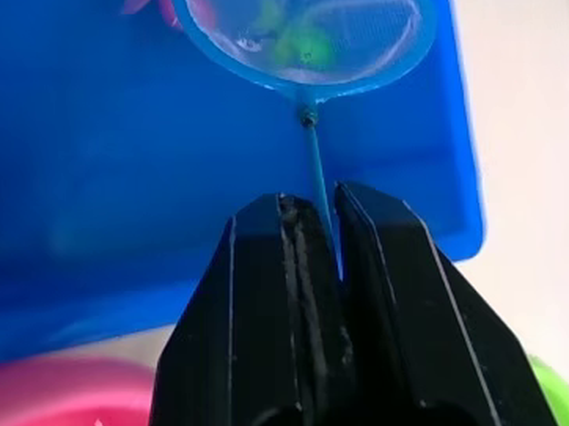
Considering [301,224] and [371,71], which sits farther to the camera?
[371,71]

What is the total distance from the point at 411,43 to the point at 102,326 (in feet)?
0.37

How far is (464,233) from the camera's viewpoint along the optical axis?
22.2cm

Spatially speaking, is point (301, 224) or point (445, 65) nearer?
point (301, 224)

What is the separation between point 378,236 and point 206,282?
2.1 cm

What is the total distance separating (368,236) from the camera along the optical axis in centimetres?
7.4

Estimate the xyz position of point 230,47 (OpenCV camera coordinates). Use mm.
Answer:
(-15, -46, 168)

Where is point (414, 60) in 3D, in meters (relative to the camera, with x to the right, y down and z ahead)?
(0.036, -0.043, 0.171)

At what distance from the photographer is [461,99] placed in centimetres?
22.1

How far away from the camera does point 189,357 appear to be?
0.06 metres

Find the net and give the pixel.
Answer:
[305,2]

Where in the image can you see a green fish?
[305, 44]

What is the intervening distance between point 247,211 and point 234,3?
0.11 m

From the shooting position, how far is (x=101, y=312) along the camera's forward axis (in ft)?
0.49

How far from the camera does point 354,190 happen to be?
8.6cm

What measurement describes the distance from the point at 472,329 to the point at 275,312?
20 mm

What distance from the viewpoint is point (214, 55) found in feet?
0.55

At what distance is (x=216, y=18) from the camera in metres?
0.17
